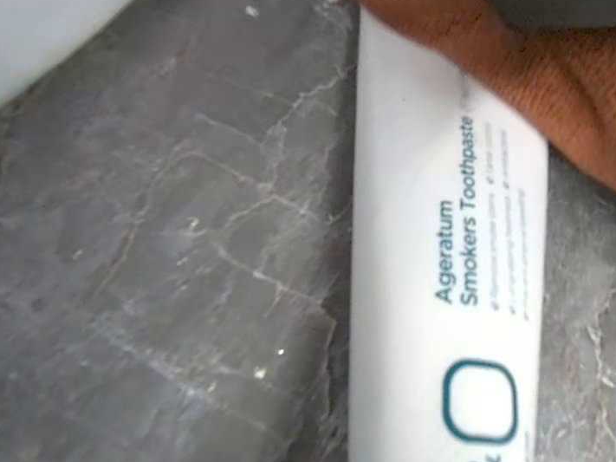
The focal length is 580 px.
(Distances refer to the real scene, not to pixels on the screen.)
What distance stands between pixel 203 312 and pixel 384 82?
2.15 inches

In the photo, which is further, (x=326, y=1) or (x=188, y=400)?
(x=326, y=1)

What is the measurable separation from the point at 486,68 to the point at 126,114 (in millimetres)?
71

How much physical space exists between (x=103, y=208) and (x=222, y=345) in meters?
0.031

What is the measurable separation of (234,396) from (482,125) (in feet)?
0.214

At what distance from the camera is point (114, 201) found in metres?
0.113

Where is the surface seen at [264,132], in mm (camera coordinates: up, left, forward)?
(19, 8, 120)

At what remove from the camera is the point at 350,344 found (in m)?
0.109

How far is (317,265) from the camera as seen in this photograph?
4.46 inches

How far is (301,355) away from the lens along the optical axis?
108mm

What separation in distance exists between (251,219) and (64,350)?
0.036 metres

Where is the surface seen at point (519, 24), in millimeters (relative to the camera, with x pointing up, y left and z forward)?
(39, -42, 110)

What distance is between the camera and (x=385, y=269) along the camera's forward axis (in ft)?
0.333

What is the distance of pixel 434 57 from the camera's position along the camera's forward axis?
11.9 cm

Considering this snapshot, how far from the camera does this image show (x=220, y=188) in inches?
4.56

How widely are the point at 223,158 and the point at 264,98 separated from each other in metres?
0.015

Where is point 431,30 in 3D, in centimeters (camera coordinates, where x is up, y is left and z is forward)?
(3.9, -2.6, 11.7)

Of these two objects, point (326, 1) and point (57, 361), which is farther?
point (326, 1)

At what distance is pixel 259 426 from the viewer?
104mm

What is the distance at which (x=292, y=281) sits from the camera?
112mm
